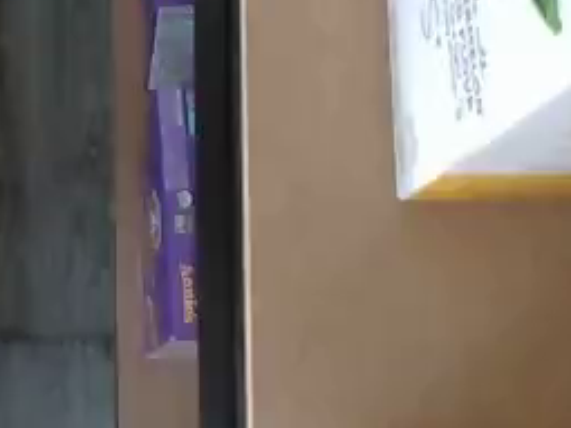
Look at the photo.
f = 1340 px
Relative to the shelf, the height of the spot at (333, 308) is 0.000 m.
